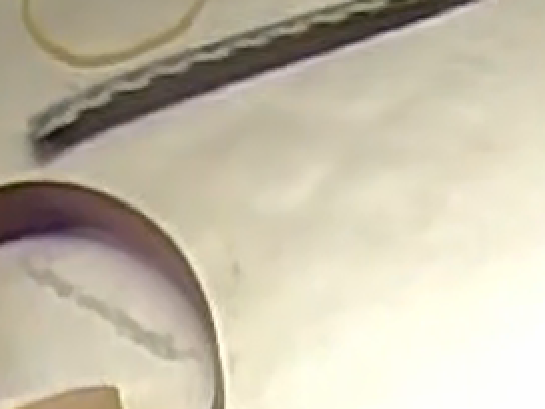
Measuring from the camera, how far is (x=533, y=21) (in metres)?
0.385

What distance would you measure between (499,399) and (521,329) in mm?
17

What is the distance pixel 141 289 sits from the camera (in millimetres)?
359

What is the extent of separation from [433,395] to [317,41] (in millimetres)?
89

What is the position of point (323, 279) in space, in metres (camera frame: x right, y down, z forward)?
(0.011, 0.017, 0.357)

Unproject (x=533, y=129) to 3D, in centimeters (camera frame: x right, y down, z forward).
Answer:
(6.1, -1.8, 37.1)

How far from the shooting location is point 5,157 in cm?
37.5

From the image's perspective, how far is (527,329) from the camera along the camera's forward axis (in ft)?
1.145

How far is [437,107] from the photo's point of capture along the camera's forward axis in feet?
1.230

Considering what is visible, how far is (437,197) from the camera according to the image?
364mm

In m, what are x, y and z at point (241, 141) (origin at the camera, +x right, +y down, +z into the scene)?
(-0.007, -0.015, 0.372)

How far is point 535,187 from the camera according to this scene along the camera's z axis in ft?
1.194

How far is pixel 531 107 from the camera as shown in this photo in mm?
374

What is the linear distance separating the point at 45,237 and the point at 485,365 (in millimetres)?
102

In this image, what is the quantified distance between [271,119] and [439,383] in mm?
75

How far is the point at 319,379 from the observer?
347 millimetres
